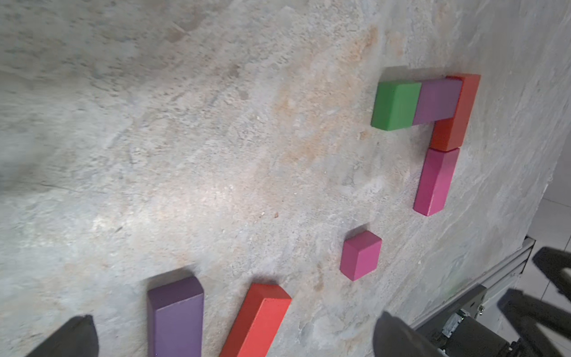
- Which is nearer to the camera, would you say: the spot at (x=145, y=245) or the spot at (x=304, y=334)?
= spot at (x=145, y=245)
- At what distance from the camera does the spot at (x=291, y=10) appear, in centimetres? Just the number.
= 15.4
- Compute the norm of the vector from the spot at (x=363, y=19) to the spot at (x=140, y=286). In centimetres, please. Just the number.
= 19.5
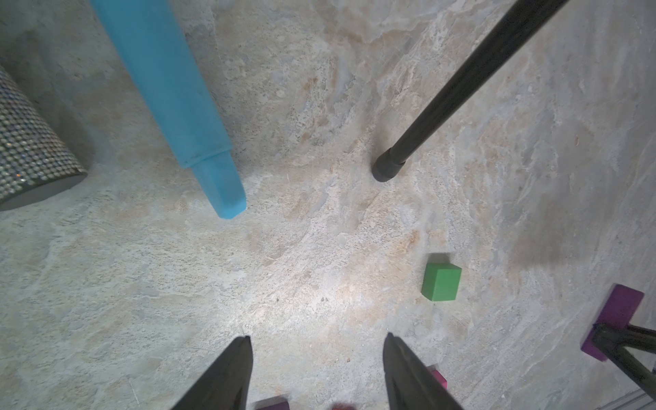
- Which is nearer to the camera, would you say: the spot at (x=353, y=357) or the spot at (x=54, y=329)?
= spot at (x=54, y=329)
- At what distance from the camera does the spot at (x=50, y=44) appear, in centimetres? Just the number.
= 11.9
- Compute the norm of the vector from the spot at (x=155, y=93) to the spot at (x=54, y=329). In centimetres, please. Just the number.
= 15.2
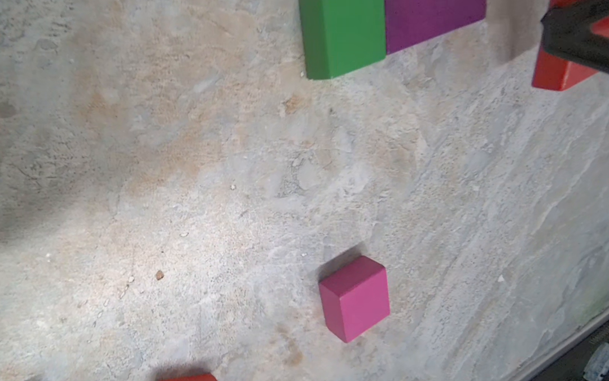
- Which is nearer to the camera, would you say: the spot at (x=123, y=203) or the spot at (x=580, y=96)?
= spot at (x=123, y=203)
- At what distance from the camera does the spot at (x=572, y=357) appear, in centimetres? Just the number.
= 39.3
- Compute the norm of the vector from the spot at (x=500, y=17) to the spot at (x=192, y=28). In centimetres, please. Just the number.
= 16.6
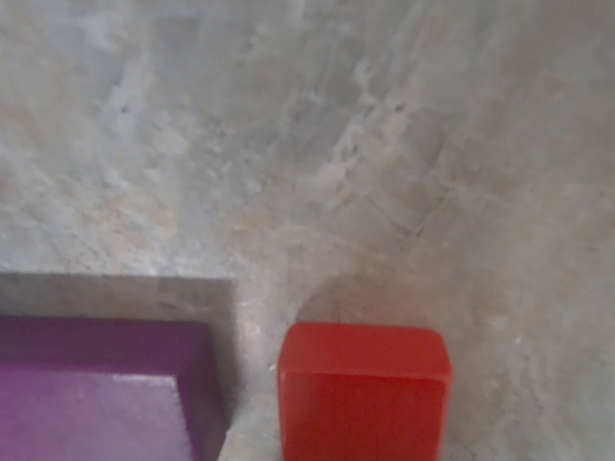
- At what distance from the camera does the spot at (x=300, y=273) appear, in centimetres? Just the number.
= 7.8
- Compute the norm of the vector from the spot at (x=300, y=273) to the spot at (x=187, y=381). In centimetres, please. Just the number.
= 2.8
